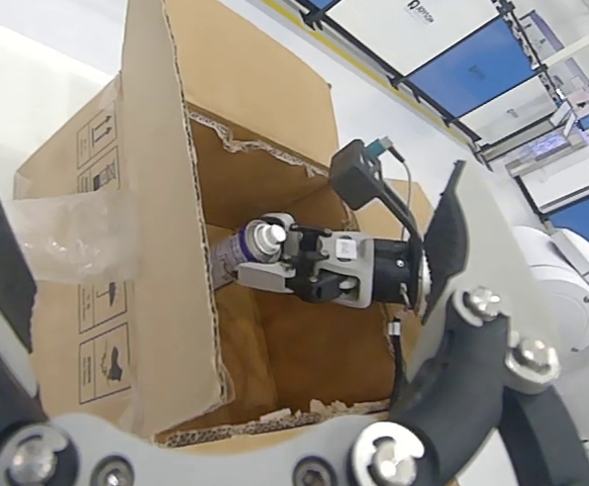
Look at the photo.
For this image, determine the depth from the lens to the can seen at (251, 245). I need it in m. The z-distance from the camera to the can seen at (251, 245) is 0.452 metres.
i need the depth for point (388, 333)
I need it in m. Along the camera's viewing axis, point (388, 333) is 0.497 metres out.
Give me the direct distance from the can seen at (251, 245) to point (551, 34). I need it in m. The segment joining the can seen at (251, 245) and point (551, 34) has a length of 6.564 metres.
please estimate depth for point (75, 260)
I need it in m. The camera depth at point (75, 260) is 0.280 metres.
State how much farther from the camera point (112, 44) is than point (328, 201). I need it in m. From the viewpoint, point (112, 44) is farther than point (328, 201) by approximately 0.958 metres.
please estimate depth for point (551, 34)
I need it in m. The distance from the camera to point (551, 34) is 5.726 metres.
